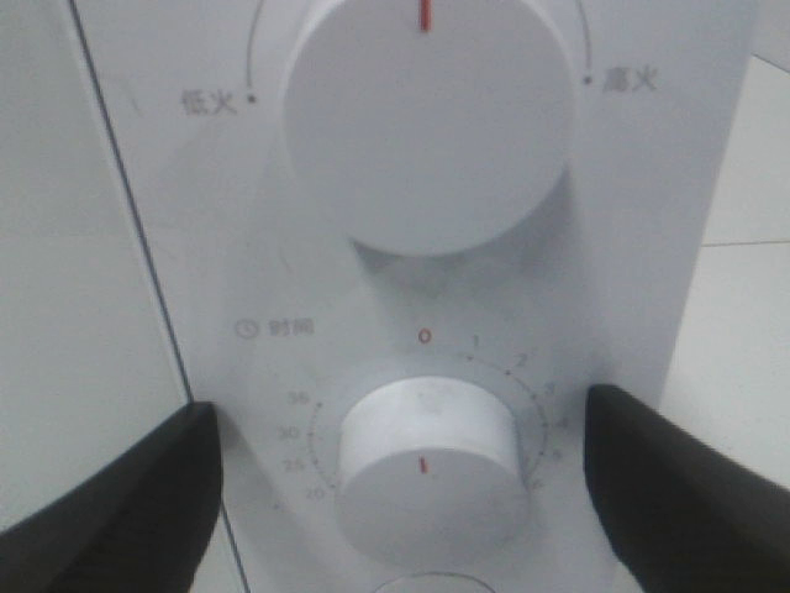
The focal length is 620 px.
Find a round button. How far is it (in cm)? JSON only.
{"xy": [428, 122], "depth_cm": 7.5}
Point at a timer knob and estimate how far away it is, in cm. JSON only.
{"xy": [432, 494], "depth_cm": 11.2}
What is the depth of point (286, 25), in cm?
8.4
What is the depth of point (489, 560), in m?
0.149
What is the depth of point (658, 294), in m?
0.110
